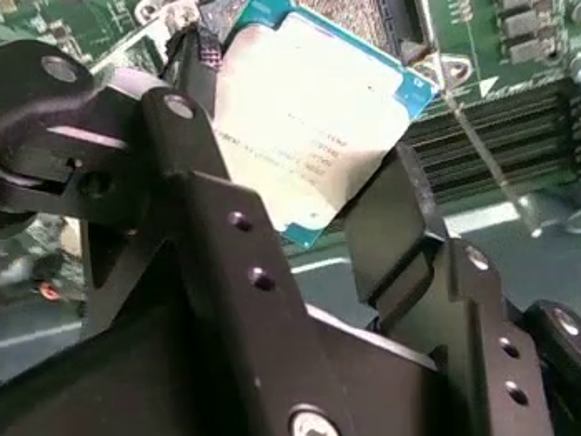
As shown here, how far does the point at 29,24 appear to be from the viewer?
220 mm

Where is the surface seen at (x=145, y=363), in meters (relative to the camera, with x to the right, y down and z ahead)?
(-0.016, 0.016, 0.071)

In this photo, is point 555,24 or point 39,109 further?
point 555,24

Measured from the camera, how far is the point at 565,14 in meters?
0.225

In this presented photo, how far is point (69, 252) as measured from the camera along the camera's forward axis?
277mm

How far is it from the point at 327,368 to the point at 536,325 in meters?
0.064

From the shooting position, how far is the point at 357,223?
0.528 ft

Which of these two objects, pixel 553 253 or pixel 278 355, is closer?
pixel 278 355

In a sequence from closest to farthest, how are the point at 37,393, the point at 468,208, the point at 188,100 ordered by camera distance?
the point at 37,393, the point at 188,100, the point at 468,208

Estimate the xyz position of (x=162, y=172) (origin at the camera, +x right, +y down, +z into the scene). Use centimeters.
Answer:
(-1.9, -0.7, 9.7)

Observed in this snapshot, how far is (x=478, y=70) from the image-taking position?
0.237 metres

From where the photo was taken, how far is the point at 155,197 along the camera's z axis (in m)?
0.099

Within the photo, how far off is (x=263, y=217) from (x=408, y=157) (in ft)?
0.239

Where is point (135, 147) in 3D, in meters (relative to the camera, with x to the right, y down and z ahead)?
(-0.026, -0.012, 0.107)

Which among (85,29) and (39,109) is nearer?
(39,109)

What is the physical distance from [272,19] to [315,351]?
8.8 cm

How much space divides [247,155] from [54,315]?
0.196 meters

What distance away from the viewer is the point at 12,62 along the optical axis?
9.8 centimetres

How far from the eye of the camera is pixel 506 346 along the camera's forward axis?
103 mm

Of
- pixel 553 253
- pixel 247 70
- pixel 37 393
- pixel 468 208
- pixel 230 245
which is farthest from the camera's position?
pixel 468 208

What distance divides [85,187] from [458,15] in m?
0.160

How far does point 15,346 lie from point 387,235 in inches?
8.78

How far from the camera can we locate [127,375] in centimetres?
6.9
